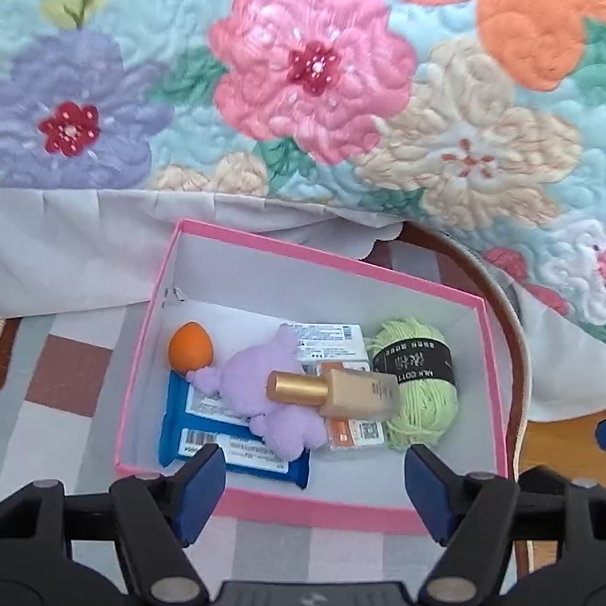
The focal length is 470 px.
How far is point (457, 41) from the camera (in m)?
0.23
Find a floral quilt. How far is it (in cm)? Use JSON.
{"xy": [369, 82], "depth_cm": 28.8}
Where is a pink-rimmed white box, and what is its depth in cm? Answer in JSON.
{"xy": [438, 288], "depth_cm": 40.8}
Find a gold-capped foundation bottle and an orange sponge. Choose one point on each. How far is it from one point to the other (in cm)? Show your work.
Gold-capped foundation bottle: at (338, 391), depth ≈ 36.7 cm
Orange sponge: at (191, 347), depth ≈ 38.3 cm
Gap in the image plane ≈ 12.5 cm
Depth gap = 38.3 − 36.7 = 1.6 cm
Distance = √(gap in the image plane² + depth gap²) = √(12.5² + 1.6²) = 12.6 cm
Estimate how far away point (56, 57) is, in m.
0.23
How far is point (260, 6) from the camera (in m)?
0.28
